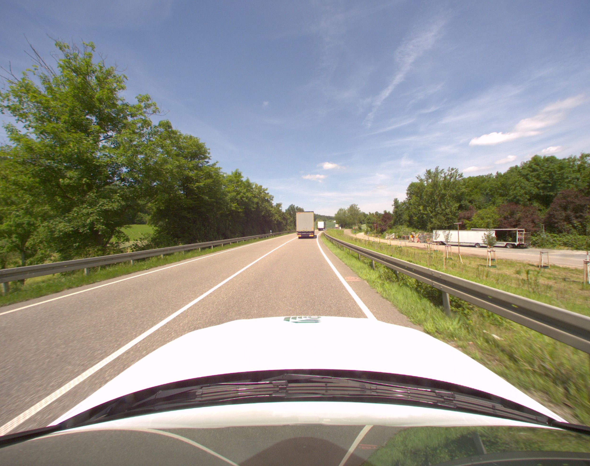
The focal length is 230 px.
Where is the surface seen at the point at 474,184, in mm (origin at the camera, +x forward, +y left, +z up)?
(64914, -51501, 13664)

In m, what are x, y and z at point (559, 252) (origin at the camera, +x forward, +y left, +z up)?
(32.75, -38.36, -2.84)

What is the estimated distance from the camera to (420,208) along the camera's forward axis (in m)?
64.8

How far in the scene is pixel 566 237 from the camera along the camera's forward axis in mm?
37919

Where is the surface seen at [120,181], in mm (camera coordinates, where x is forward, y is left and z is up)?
(15963, 11926, 3459)

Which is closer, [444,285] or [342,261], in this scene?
[444,285]

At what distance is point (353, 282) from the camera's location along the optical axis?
6.49 meters

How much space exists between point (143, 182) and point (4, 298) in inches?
432

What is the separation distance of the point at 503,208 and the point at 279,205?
163 ft

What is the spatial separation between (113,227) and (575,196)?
64147 millimetres

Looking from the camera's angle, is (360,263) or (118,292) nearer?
(118,292)

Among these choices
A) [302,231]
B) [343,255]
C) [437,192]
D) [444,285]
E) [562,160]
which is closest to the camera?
[444,285]

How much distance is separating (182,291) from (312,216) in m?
27.5

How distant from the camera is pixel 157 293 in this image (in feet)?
19.1

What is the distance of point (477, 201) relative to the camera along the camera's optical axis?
2376 inches

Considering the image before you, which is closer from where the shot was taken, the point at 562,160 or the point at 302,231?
the point at 302,231

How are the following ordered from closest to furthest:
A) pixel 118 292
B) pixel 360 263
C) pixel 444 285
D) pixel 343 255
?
pixel 444 285 → pixel 118 292 → pixel 360 263 → pixel 343 255

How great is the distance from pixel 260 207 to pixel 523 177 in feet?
179

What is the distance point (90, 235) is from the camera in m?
14.1

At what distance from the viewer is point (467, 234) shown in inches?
1773

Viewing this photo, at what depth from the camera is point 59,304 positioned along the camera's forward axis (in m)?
5.17

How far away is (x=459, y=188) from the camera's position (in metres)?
61.3

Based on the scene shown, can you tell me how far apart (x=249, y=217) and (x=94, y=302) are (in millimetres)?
33041
